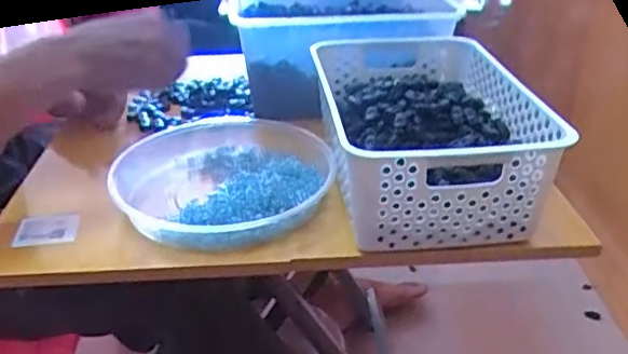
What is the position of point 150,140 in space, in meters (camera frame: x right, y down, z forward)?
(-0.181, -0.040, 0.676)

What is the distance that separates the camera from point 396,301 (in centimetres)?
118.8

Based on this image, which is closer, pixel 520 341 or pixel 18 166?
pixel 18 166

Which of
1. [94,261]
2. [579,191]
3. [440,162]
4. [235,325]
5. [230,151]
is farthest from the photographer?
[579,191]

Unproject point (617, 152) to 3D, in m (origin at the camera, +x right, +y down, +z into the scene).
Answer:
(0.606, -0.048, 1.222)

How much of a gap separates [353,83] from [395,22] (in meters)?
0.089

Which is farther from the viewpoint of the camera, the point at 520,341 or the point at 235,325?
the point at 520,341

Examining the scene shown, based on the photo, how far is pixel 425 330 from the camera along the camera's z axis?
1187 millimetres

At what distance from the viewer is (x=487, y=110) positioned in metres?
0.672

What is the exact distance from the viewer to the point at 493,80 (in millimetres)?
679

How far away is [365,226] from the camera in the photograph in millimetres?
546

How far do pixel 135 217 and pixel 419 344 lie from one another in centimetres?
76.7

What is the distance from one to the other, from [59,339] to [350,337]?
54.4cm

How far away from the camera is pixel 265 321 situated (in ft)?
2.639

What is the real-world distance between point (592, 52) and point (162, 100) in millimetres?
872

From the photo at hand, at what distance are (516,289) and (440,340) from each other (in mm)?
179

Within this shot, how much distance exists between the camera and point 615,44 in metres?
1.105

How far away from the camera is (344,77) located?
2.409 ft

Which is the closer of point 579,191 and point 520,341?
point 520,341

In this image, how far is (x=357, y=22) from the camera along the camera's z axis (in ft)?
2.264

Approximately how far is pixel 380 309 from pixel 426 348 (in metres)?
0.118

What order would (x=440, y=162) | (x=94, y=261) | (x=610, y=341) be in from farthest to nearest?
1. (x=610, y=341)
2. (x=94, y=261)
3. (x=440, y=162)

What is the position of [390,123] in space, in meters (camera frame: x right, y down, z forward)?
(0.078, -0.055, 0.627)
